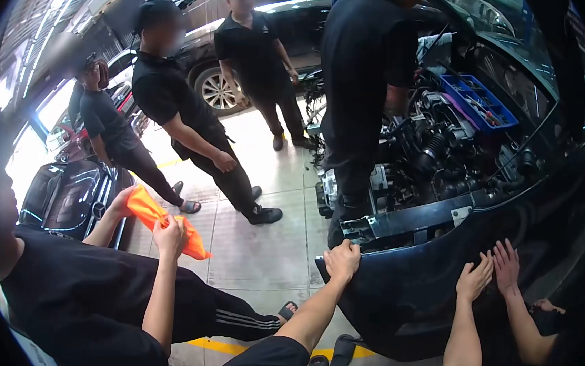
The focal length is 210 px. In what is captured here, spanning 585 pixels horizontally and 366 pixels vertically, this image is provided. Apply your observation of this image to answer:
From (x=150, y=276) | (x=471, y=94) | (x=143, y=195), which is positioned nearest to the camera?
(x=150, y=276)

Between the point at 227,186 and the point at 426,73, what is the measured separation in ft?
4.92

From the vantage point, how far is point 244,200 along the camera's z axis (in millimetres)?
1468

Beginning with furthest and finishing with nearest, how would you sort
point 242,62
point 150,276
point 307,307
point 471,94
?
point 242,62 → point 471,94 → point 150,276 → point 307,307

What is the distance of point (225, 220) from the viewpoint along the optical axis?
175.9 centimetres

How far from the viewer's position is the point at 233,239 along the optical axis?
160.6 cm

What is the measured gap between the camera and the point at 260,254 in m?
1.49

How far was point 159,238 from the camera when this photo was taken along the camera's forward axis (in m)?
0.45

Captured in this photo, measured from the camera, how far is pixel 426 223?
22.36 inches

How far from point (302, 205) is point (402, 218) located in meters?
1.13

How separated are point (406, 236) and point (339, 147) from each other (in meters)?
0.39

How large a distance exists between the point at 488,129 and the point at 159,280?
1.36 meters

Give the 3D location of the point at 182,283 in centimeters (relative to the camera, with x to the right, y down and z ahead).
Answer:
(-34.0, 31.5, 53.9)

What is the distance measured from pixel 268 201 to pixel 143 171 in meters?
1.06

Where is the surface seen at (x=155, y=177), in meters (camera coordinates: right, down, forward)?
(-1.113, -0.033, 1.461)

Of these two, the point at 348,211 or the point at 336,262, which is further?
the point at 348,211

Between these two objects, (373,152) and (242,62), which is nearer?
(373,152)

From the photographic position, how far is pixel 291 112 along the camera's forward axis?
1.70m

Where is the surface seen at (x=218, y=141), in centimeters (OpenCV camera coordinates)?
(-38.0, -21.0, 103.1)

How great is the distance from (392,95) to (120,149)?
5.442ft

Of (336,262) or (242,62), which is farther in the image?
(242,62)

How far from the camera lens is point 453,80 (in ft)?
2.88

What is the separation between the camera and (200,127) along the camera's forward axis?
897mm
